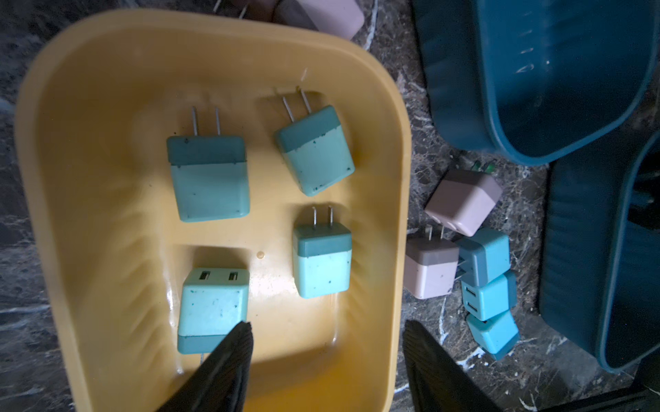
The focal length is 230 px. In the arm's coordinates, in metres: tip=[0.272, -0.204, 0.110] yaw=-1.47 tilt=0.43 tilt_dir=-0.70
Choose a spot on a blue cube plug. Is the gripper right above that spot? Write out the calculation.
Blue cube plug: at (214, 296)
Going straight down, the gripper lands at: (293, 258)
Gap right in the picture ≈ -0.053 m
Gap up in the picture ≈ -0.014 m
Picture right, in the arm's axes = (cos(yaw), sin(yaw)) = (cos(-1.47), sin(-1.47)) = (0.101, -0.995)
Picture up, in the arm's axes = (-sin(yaw), cos(yaw)) = (0.995, 0.101)
Move = gap right × picture right + gap up × picture up = -0.053 × (0.101, -0.995) + (-0.014) × (0.995, 0.101) = (-0.019, 0.051) m
Goal = tip + move = (0.272, -0.204) + (-0.019, 0.051) = (0.253, -0.153) m
Length of the move = √((-0.019)² + 0.051²) = 0.054 m
Lined up (within 0.02 m)? 0.054 ≥ 0.02, so no
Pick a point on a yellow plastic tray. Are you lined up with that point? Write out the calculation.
Yellow plastic tray: at (118, 79)
Going straight down, the gripper lands at: (293, 258)
Gap right in the picture ≈ -0.084 m
Gap up in the picture ≈ 0.103 m
Picture right, in the arm's axes = (cos(yaw), sin(yaw)) = (cos(-1.47), sin(-1.47)) = (0.101, -0.995)
Picture up, in the arm's axes = (-sin(yaw), cos(yaw)) = (0.995, 0.101)
Move = gap right × picture right + gap up × picture up = -0.084 × (0.101, -0.995) + 0.103 × (0.995, 0.101) = (0.094, 0.094) m
Goal = tip + move = (0.272, -0.204) + (0.094, 0.094) = (0.366, -0.110) m
Length of the move = √(0.094² + 0.094²) = 0.133 m
Lined up (within 0.02 m)? 0.133 ≥ 0.02, so no
